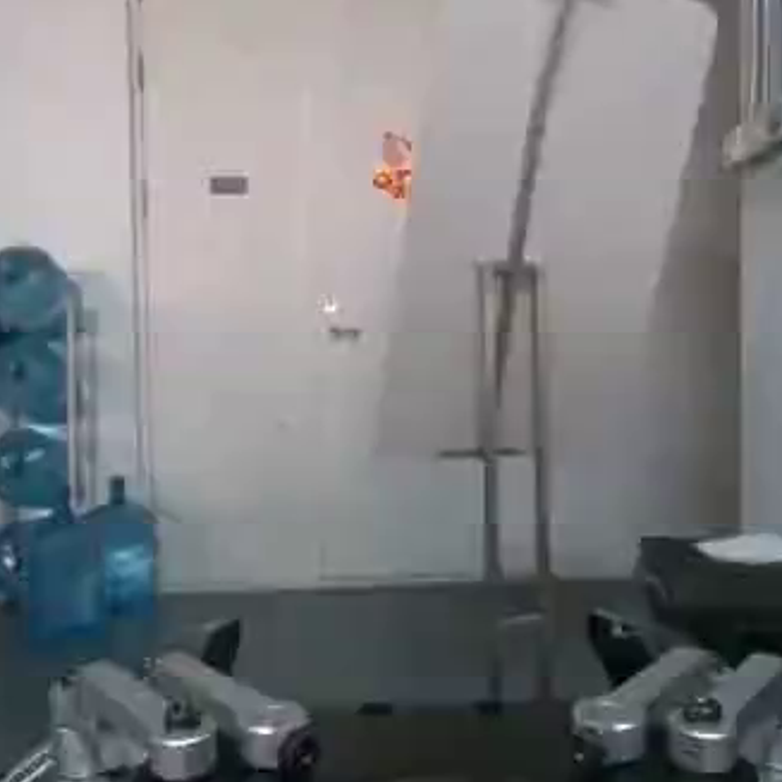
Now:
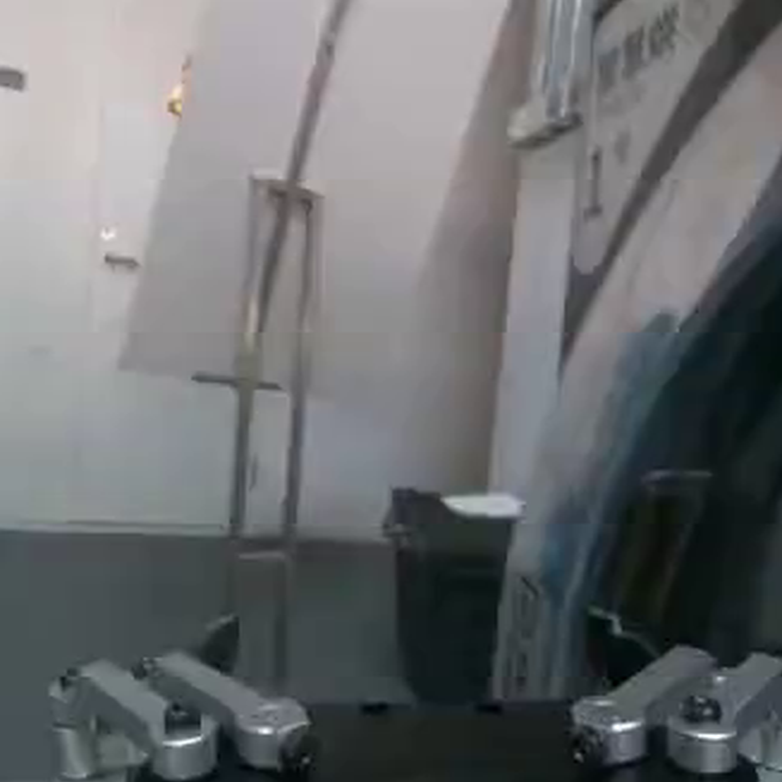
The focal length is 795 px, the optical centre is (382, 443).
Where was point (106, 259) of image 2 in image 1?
[331, 331]
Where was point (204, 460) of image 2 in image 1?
[440, 511]
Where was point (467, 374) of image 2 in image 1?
[699, 398]
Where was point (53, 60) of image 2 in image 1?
[273, 163]
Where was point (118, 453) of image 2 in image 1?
[360, 511]
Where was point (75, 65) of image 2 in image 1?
[289, 163]
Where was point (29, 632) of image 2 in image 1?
[306, 692]
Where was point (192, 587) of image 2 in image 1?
[444, 639]
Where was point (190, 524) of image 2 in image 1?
[439, 576]
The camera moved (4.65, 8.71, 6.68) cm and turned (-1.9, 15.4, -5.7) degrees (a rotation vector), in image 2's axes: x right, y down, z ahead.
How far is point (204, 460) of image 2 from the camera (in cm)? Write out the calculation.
Match in image 1: (440, 511)
Lens distortion: small
Corrected for the turn = (440, 511) rotated by (1.9, -15.4, 5.7) degrees = (219, 480)
Parallax in y = 480 - 460 = 20 px
Pixels from centre = 480 - 443 = 37 px
Depth = (focal length · move down - pixels from centre · move ahead) / parallax = (795 · 8.71 - 37 · 6.68) / 20 = (6924.45 - 247.16) / 20 = 6677.29 / 20 = 333.9 cm
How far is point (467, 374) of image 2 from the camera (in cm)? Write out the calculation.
Match in image 1: (699, 398)
Lens distortion: small
Corrected for the turn = (699, 398) rotated by (1.9, -15.4, 5.7) degrees = (475, 395)
Parallax in y = 395 - 374 = 21 px
Pixels from centre = 395 - 443 = -48 px
Depth = (focal length · move down - pixels from centre · move ahead) / parallax = (795 · 8.71 - (-48) · 6.68) / 21 = (6924.45 - (-320.64)) / 21 = 7245.09 / 21 = 345.0 cm
